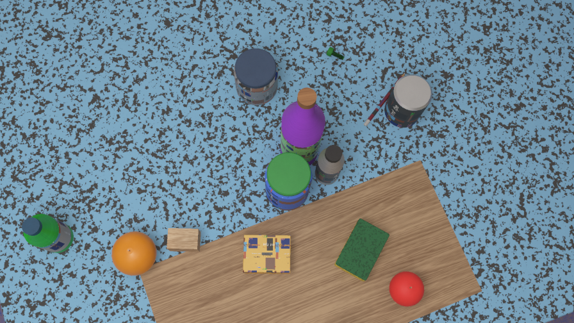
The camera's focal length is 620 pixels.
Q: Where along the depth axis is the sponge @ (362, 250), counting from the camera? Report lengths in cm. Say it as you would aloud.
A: one hundred seventeen centimetres
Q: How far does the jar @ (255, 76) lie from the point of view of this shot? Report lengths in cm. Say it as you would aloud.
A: one hundred eighteen centimetres
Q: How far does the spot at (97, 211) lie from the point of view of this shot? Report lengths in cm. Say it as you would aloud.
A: one hundred twenty-one centimetres
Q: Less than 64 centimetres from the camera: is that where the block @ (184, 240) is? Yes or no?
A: no
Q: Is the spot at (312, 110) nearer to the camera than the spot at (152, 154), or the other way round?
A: the spot at (312, 110)
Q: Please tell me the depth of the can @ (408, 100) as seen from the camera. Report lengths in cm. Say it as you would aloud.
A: one hundred seventeen centimetres
